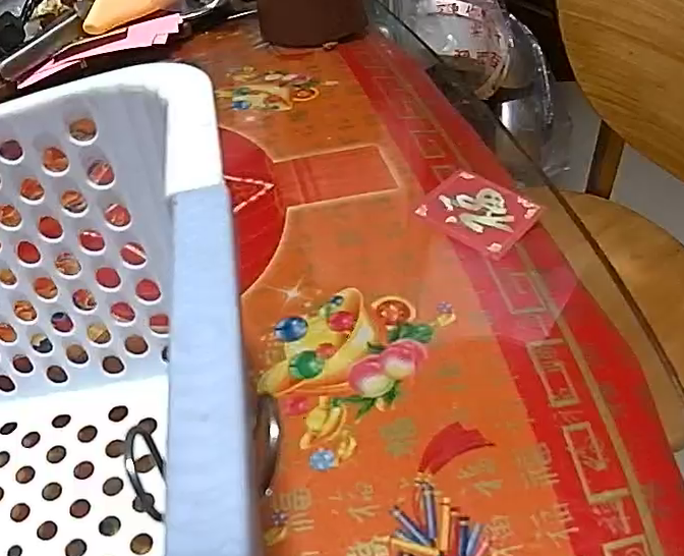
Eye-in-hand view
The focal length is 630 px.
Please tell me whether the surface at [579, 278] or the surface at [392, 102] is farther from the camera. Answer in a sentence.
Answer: Of the surface at [579, 278] and the surface at [392, 102], the more distant from the viewpoint is the surface at [392, 102].
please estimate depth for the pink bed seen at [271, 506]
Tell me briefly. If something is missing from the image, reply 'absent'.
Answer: absent
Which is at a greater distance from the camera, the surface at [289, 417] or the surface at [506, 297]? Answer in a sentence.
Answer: Measured from the camera, the farther of the surface at [289, 417] and the surface at [506, 297] is the surface at [506, 297].
